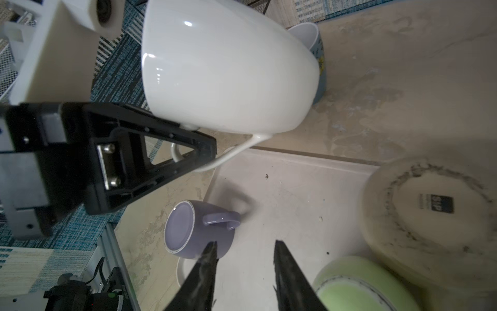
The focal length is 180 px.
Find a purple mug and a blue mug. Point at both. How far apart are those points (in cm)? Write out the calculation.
Purple mug: pixel (199, 223), depth: about 25.8 cm
Blue mug: pixel (306, 30), depth: about 26.6 cm
Difference in the image plane: about 31.5 cm
Depth difference = 26.6 - 25.8 = 0.8 cm
Distance = sqrt(difference in the image plane^2 + depth difference^2) = sqrt(31.5^2 + 0.8^2) = 31.5 cm
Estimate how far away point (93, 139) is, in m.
0.103
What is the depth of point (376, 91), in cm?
26.7
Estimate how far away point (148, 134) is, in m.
0.119
